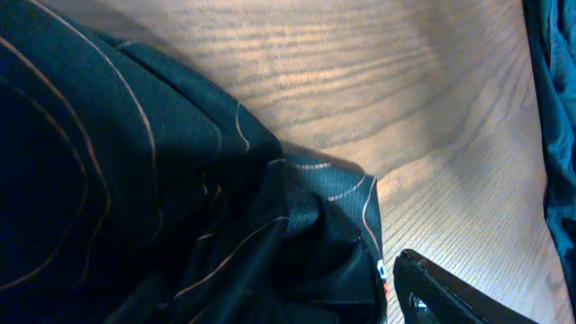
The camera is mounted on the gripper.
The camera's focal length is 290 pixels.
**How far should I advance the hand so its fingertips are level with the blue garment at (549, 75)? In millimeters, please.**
About 293 millimeters

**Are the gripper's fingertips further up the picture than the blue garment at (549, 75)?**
No

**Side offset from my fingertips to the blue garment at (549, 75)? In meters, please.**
0.314 meters right

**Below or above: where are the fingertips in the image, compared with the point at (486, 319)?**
Above

